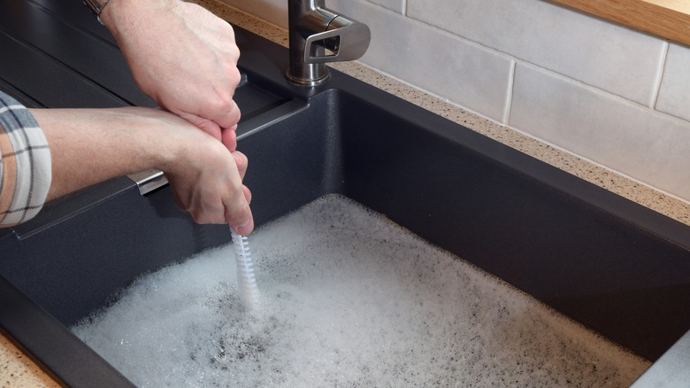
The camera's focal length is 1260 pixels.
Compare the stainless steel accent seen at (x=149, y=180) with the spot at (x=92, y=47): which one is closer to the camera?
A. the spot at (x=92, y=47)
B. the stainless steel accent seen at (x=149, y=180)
B
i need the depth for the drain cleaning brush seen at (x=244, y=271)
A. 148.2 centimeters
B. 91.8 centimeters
A
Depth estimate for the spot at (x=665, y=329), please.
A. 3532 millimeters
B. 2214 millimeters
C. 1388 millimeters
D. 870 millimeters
C
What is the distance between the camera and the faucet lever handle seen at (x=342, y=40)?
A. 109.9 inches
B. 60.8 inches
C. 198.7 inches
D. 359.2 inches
B
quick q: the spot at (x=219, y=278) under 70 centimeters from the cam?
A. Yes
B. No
B
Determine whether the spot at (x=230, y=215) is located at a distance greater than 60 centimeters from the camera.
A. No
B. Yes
B
